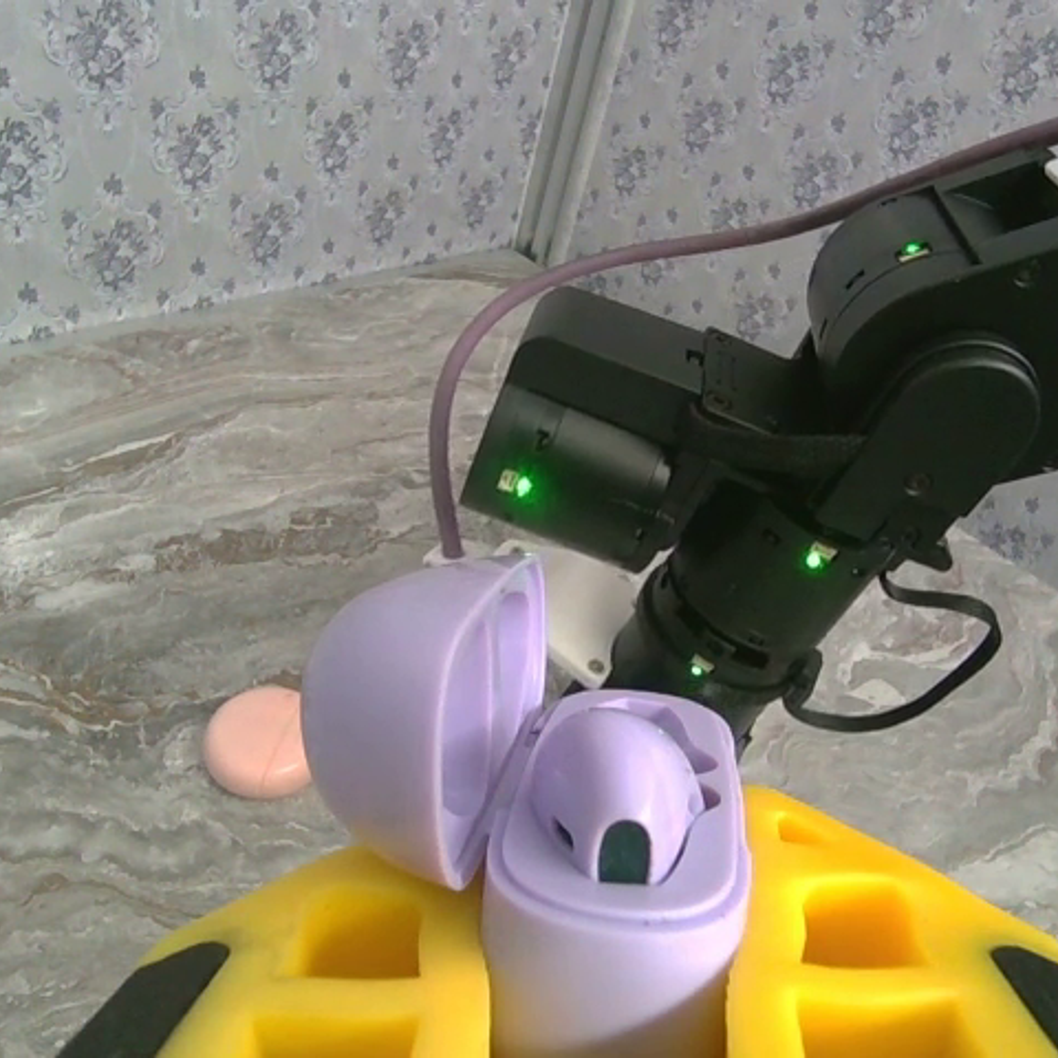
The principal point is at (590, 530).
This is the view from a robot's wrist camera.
- pos of the case lid relative to cam, x right, y down, z forward, in centimetres
= (-1.2, 1.0, 6.1)
- how far is the lilac earbud from the camera along each axis (x right, y down, z forward)? give three numbers in centimetres.
= (0.2, 1.9, 6.2)
- If the camera's axes are x right, y down, z forward, what are the coordinates of the pink disc relative to the camera, in centimetres?
= (-13.3, 8.7, 34.2)
